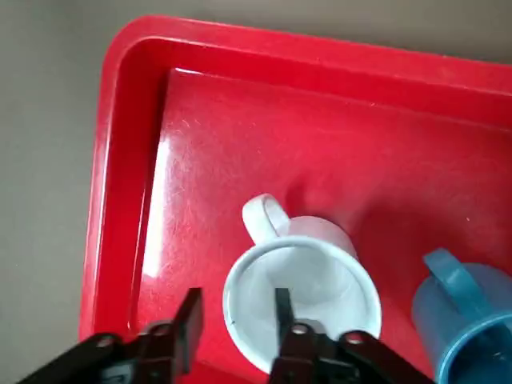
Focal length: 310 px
Where in the image can you see a red tray? If it isn't there, say 'absent'.
=> (240, 128)
Give a pixel on a blue cup, and its distance along the optical axis in inches. If it isn't there, say 'absent'.
=> (465, 320), 5.4 inches
